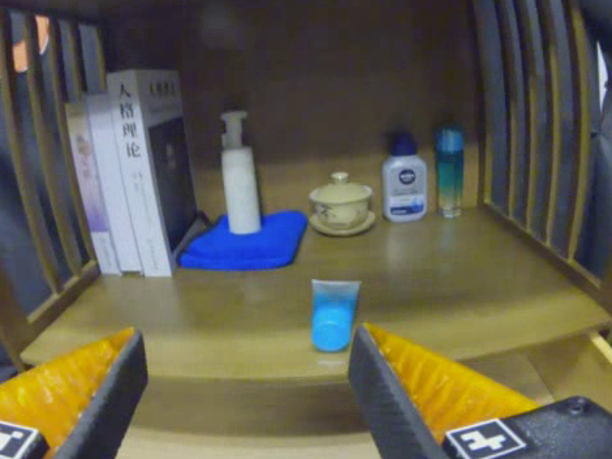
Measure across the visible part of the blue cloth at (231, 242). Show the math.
Physical span ≈ 13.4 cm
Edges: (189, 246), (300, 238)
Apparent span = √((300 - 189)² + (246 - 238)²) = 111 px
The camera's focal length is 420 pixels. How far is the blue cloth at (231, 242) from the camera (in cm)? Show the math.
Distance = focal length × physical span / apparent span = 420 × 13.4 / 111 = 50.7 cm
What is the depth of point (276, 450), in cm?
29.7
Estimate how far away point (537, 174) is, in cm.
39.1
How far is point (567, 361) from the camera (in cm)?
25.5
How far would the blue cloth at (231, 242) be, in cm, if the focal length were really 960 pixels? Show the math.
Distance = focal length × physical span / apparent span = 960 × 13.4 / 111 = 115.9 cm
